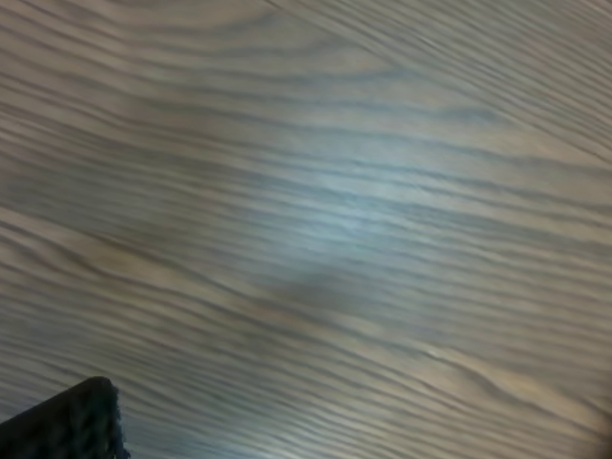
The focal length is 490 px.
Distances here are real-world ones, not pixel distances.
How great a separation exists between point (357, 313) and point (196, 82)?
0.417 ft

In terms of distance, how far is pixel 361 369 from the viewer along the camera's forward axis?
23.1 cm

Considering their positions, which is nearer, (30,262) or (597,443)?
(30,262)

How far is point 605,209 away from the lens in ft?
0.808

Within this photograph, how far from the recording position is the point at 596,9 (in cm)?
24.4

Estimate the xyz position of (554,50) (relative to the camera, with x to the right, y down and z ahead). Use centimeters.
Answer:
(12.9, -9.3, 24.1)

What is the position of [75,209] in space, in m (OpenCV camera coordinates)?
(-0.095, -0.008, 0.215)

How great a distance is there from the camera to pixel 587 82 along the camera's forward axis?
0.800 feet

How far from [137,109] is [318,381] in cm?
14.5

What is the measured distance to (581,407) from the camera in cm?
24.6

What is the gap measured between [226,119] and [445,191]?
109 millimetres

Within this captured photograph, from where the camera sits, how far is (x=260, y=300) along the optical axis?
0.225 m

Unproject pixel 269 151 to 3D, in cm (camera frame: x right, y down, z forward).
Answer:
(-1.6, -3.5, 22.4)

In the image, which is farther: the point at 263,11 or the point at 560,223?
the point at 560,223

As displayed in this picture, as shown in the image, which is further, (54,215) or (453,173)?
(453,173)

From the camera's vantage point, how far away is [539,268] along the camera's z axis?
0.242 metres

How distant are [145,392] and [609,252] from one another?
0.794 feet

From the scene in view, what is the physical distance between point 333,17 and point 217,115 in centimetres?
7.1

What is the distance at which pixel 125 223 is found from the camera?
217 millimetres

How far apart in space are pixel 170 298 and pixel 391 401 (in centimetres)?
11.4

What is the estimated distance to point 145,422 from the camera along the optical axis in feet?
0.721
